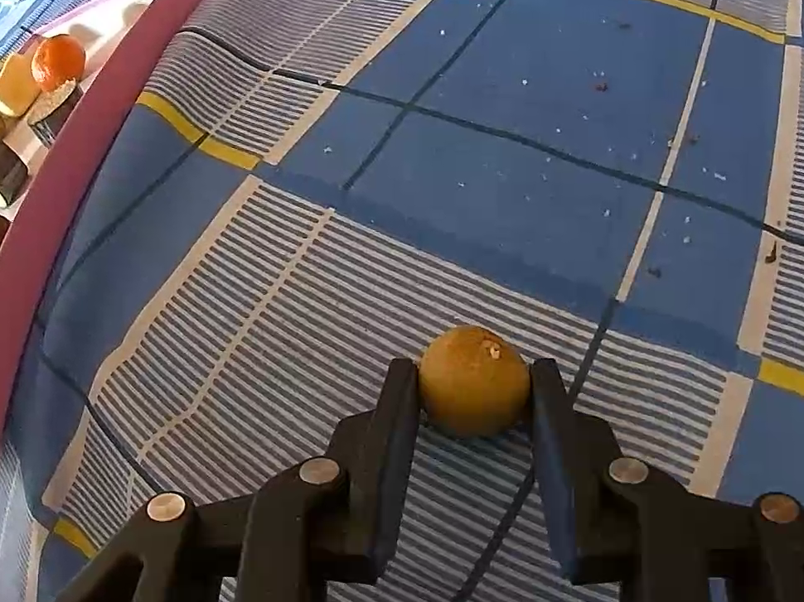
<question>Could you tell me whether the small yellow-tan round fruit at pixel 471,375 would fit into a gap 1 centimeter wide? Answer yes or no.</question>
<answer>no</answer>
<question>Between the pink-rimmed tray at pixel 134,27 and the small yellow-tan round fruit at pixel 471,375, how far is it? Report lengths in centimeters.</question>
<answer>24.3 centimeters</answer>
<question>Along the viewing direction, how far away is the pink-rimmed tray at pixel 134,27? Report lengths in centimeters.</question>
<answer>20.5 centimeters</answer>
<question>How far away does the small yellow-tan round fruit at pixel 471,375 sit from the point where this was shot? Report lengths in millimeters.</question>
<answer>110 millimeters</answer>
